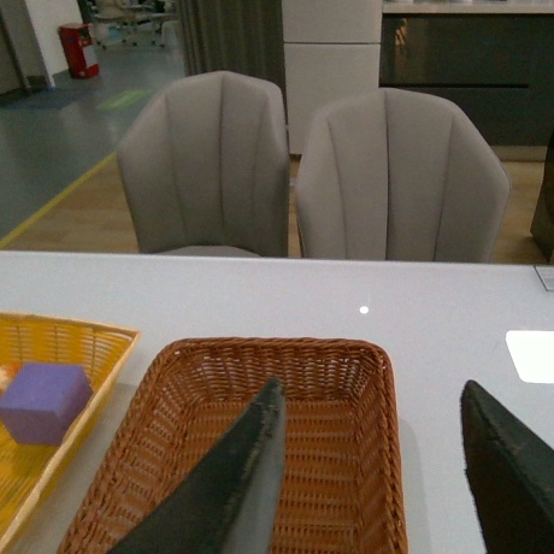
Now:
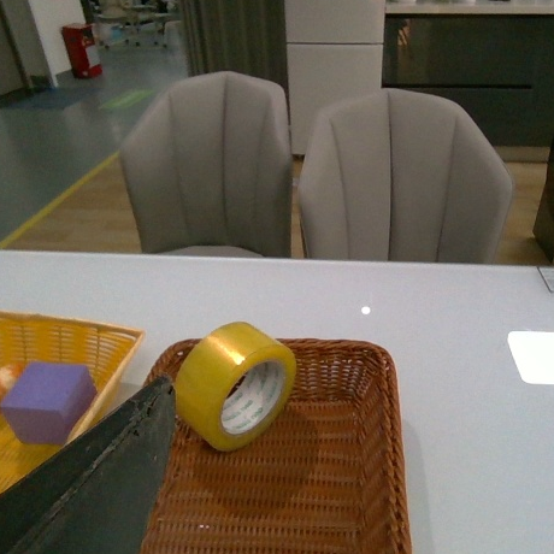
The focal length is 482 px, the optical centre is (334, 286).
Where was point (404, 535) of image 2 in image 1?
[400, 533]
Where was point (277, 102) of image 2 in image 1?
[274, 102]
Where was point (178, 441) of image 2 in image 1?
[175, 440]
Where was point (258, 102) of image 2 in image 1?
[255, 102]
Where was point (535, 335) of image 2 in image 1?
[532, 334]
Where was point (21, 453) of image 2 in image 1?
[16, 454]
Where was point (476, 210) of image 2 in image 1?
[473, 209]
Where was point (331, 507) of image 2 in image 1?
[328, 506]
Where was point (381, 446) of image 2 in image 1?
[378, 445]
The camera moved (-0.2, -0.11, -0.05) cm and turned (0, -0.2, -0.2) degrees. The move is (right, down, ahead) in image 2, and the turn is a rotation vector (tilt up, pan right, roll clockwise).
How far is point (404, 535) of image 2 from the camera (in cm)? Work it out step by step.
Match in image 1: (400, 533)
Lens distortion: small
Without the rotation = (400, 533) rotated by (0, 0.2, 0.2) degrees = (401, 533)
Parallax in x = 401 - 404 = -3 px, too small to triangulate
Estimated depth ≈ 34.2 cm
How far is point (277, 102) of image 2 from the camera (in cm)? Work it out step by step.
Match in image 1: (274, 102)
Lens distortion: small
Without the rotation = (274, 102) rotated by (0, 0.2, 0.2) degrees = (276, 102)
Parallax in x = 276 - 277 = -1 px, too small to triangulate
Estimated depth ≈ 109.0 cm
